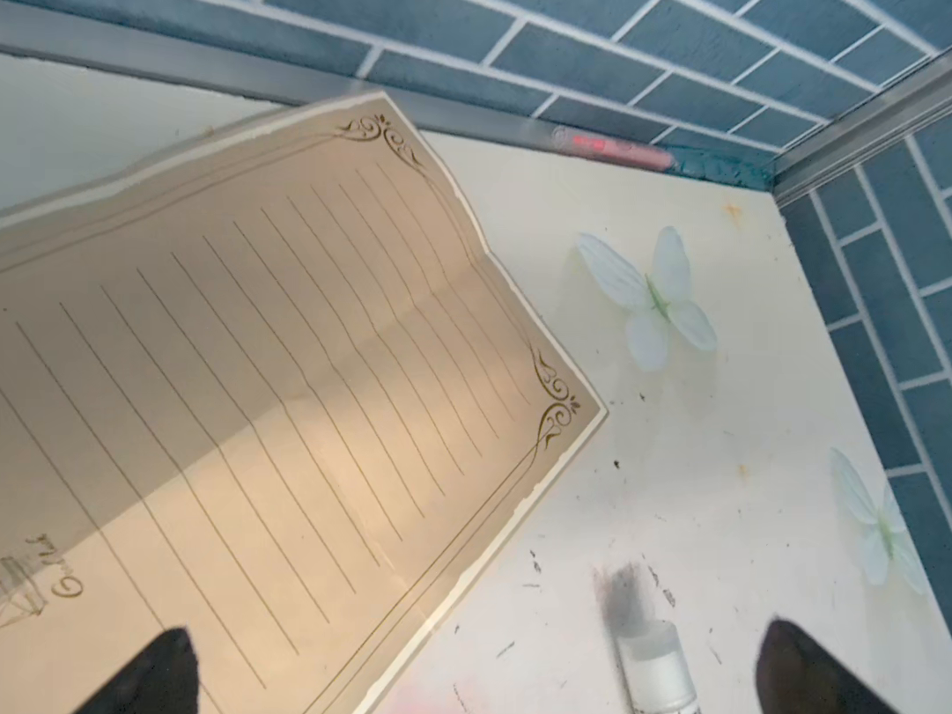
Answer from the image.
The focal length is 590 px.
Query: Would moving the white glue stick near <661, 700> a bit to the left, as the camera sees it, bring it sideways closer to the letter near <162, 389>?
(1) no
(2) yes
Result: 2
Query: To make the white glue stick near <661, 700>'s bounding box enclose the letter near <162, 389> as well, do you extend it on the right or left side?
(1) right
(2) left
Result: 2
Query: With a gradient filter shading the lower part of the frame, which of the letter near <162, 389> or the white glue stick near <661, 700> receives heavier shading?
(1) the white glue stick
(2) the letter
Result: 1
